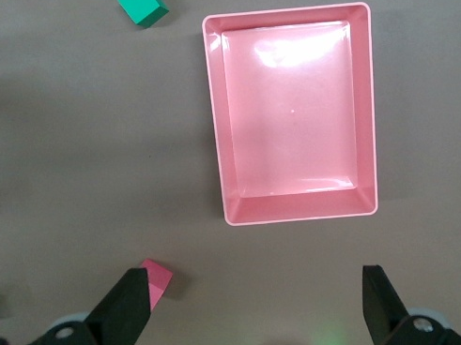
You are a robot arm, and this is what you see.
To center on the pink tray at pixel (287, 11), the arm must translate right.
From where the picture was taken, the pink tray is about 0.525 metres away.
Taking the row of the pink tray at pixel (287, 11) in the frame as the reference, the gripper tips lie below it.
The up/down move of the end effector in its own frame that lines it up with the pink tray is 0.201 metres up.
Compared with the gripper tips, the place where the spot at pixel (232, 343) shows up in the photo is lower.
